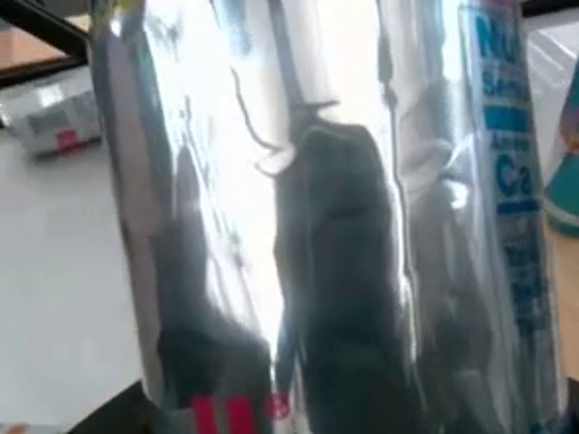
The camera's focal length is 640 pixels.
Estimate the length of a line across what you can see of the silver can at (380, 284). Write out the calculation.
Actual size ≈ 5.0 cm
Endpoints: (137, 315), (550, 263)
Size in pixels = sqrt((550 - 137)^2 + (315 - 263)^2) = 416 px
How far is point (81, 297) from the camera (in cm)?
44.2
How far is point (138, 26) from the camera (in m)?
0.07
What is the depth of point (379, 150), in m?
0.07
